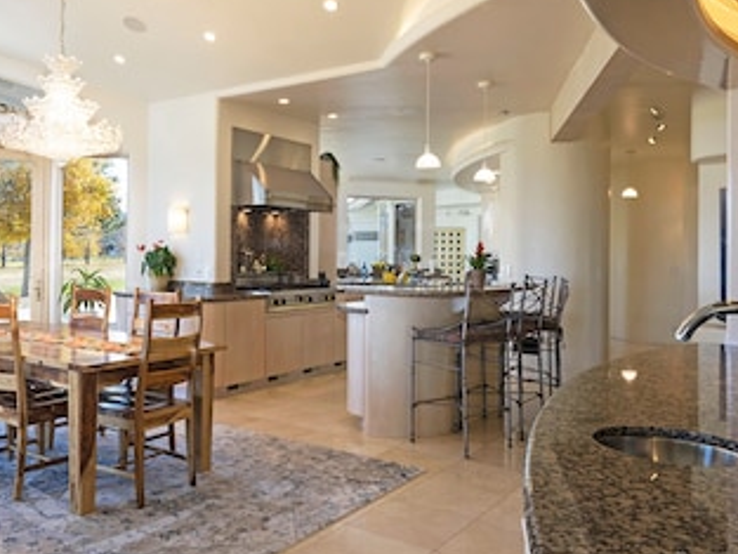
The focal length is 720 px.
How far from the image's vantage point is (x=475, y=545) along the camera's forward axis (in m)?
3.53

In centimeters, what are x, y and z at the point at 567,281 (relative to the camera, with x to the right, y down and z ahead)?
(190, 3, 756)

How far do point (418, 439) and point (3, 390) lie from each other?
9.49 feet

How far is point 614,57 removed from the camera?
484 centimetres

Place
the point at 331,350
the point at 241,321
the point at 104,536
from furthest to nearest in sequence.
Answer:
1. the point at 331,350
2. the point at 241,321
3. the point at 104,536

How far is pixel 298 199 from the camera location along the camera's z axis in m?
7.63

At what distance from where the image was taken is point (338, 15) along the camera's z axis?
213 inches

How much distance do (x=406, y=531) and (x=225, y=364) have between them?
11.2ft

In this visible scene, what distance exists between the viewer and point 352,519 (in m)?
3.76

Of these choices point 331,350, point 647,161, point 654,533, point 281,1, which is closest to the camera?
point 654,533

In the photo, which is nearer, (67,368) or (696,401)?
(696,401)

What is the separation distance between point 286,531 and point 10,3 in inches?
207

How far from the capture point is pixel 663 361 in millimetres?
2965

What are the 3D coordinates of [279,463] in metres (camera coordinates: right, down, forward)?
(-0.60, 1.18, 4.60)

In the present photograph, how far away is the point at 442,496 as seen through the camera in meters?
4.19

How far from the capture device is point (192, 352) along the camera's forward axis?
3968 millimetres

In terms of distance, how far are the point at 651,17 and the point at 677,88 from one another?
4.85m

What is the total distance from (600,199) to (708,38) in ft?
19.9

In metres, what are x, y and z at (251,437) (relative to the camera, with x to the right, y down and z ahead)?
(-0.88, 1.16, 5.21)

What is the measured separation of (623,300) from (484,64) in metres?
7.00

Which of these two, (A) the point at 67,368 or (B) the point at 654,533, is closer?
(B) the point at 654,533

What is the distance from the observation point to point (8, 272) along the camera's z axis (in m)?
7.18
